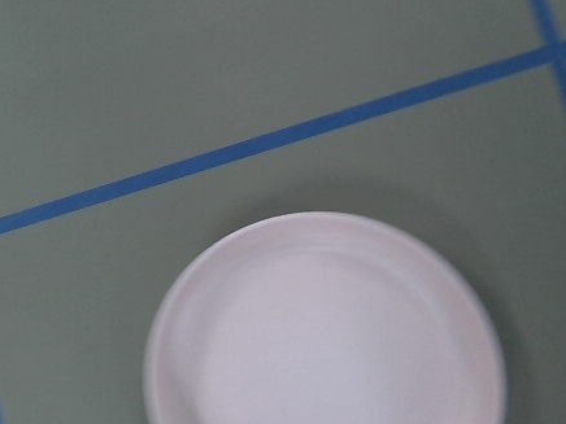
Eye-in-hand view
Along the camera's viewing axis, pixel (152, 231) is 14.9 in out.
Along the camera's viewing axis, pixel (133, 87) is 15.0 in out.
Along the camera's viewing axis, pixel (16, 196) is 15.0 in out.
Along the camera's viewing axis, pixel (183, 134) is 14.9 in out.
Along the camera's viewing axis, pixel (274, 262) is 14.2 in out.
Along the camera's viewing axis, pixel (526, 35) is 14.8 in out.
